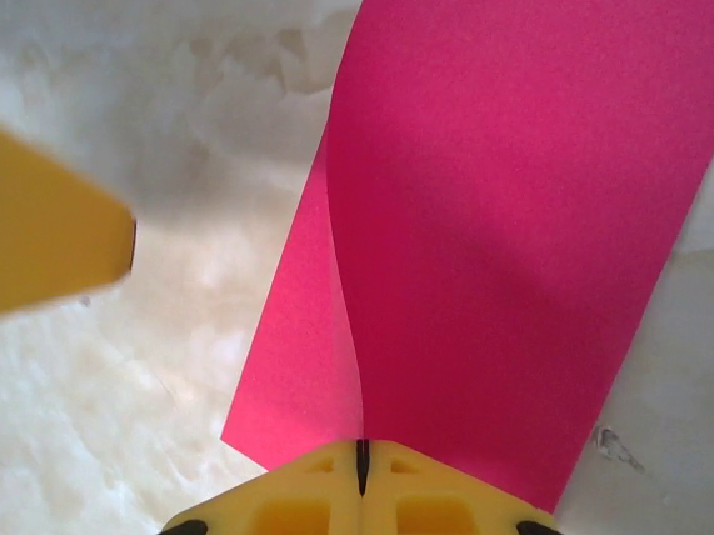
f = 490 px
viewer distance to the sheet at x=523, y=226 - 12.1cm
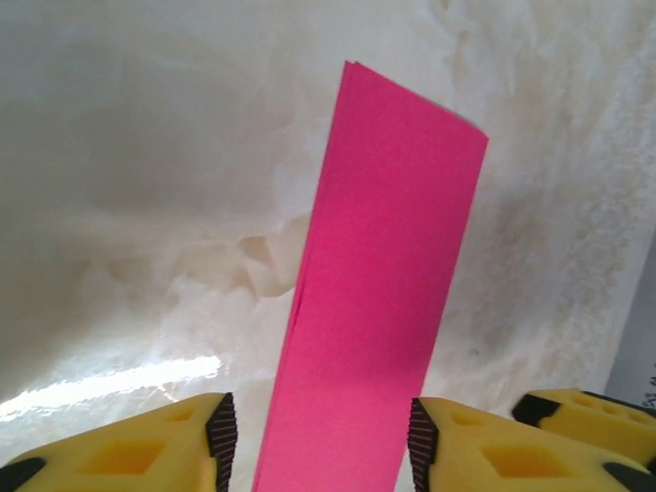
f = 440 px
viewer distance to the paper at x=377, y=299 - 17.8cm
